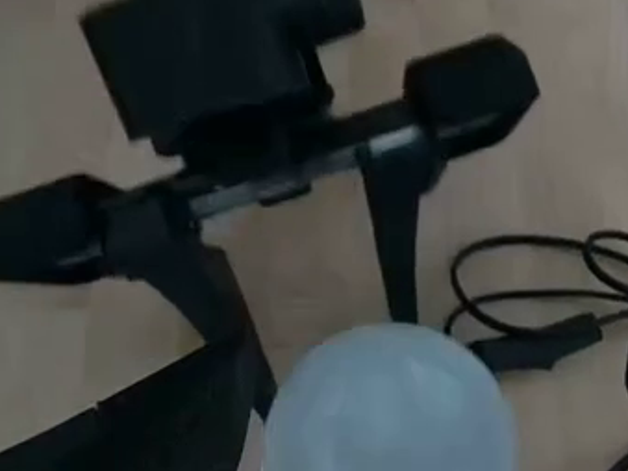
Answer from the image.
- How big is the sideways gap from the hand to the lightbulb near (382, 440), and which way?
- 11 mm left
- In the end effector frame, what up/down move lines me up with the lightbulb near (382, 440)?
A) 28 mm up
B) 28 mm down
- B
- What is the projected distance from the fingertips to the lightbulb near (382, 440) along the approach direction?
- 11 mm
